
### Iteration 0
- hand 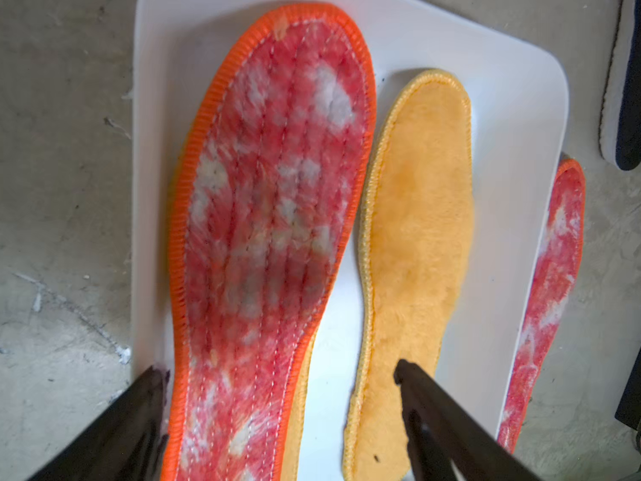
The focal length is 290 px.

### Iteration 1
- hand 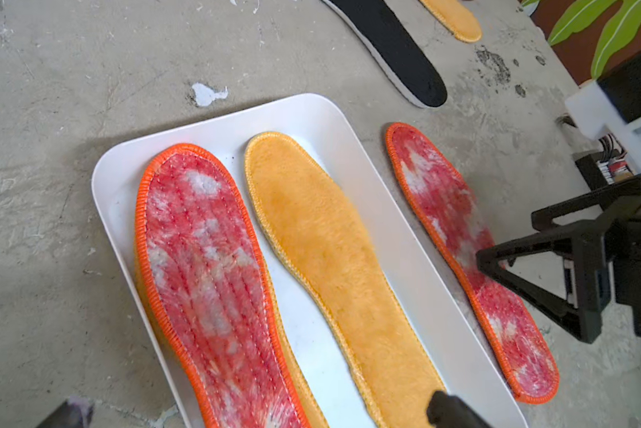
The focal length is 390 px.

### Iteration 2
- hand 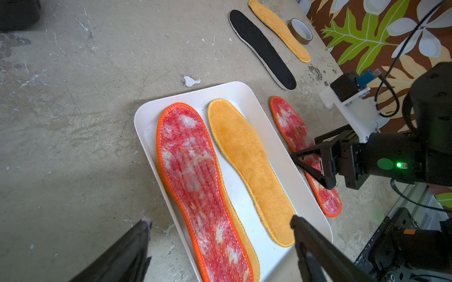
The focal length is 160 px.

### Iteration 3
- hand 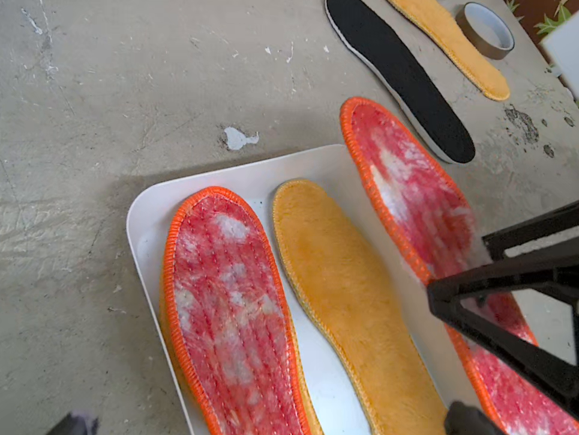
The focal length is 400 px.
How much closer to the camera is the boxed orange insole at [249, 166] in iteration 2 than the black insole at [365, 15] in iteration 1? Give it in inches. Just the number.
6.6
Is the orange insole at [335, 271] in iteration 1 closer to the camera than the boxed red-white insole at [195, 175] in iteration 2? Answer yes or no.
no
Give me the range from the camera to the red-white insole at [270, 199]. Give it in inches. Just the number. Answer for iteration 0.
4.4
